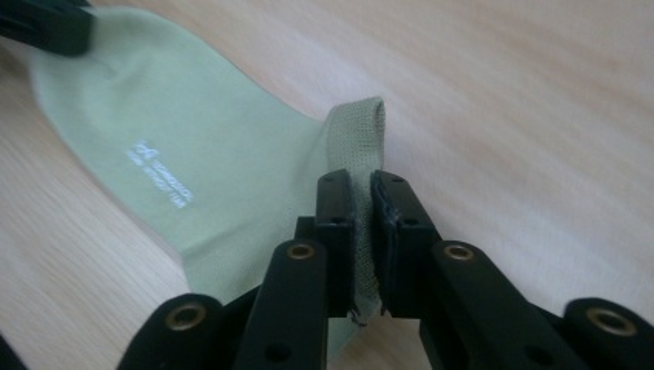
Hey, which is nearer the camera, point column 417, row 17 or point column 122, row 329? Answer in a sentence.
Out of point column 417, row 17 and point column 122, row 329, closest to the camera is point column 122, row 329.
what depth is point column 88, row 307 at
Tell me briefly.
The depth at point column 88, row 307 is 5.2 inches.
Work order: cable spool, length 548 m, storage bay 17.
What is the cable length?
The cable length is 548 m.
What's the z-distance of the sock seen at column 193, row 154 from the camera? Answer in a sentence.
Seen from the camera, the sock seen at column 193, row 154 lies at a depth of 5.5 inches.
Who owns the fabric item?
I can't tell from the photo who owns it.
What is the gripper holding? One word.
Sock
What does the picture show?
A black robotic gripper is pinching the cuff of a pale green sock on a light wooden surface, with another dark gripper part at the top left.
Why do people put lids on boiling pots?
A lid traps heat and steam, so the water boils faster.
